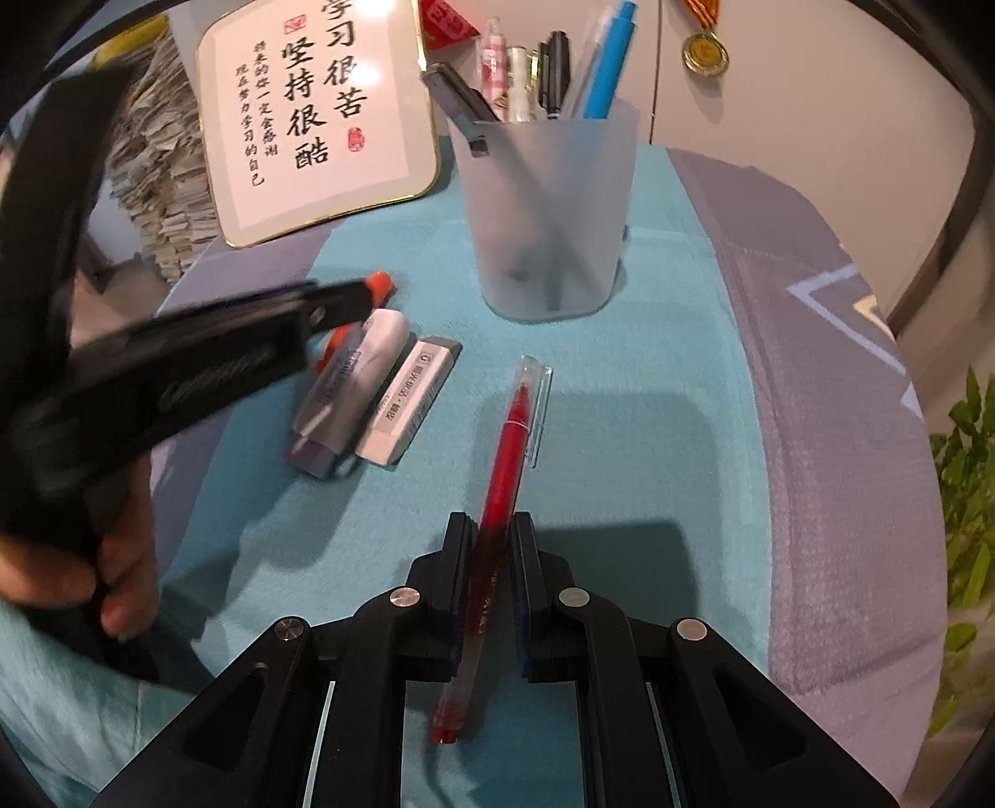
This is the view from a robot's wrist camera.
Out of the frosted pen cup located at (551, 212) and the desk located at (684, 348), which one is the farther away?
the desk
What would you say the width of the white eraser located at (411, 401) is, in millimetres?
19 millimetres
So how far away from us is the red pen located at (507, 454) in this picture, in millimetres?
137 millimetres
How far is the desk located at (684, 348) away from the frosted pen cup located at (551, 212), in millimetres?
87 millimetres
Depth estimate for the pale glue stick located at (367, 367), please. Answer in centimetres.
14.5 centimetres
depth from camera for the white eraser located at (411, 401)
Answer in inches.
5.7 inches
